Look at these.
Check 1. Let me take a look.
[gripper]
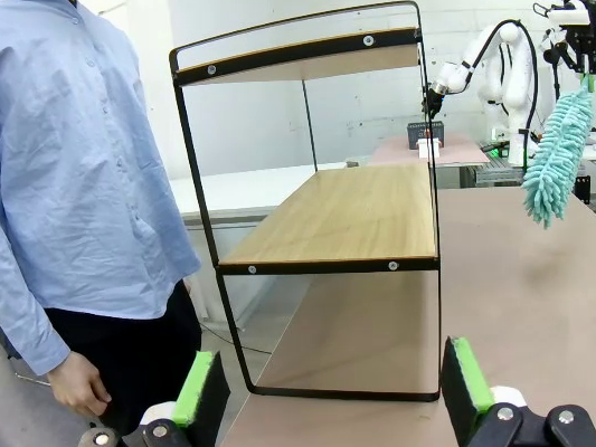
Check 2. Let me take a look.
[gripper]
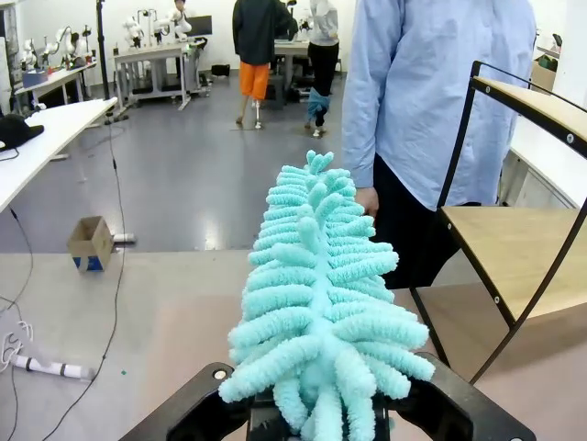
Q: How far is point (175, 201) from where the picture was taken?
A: 230.5 cm
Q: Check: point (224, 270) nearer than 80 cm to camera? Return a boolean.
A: False
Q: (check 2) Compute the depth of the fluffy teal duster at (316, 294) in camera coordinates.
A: 10.3 cm
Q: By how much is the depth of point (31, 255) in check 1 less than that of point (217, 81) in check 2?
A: 486.5 cm
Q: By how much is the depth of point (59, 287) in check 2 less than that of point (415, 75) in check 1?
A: 170.7 cm
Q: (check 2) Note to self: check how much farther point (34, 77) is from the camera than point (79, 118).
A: 119.0 cm
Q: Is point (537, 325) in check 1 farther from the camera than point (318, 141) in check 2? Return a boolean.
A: False
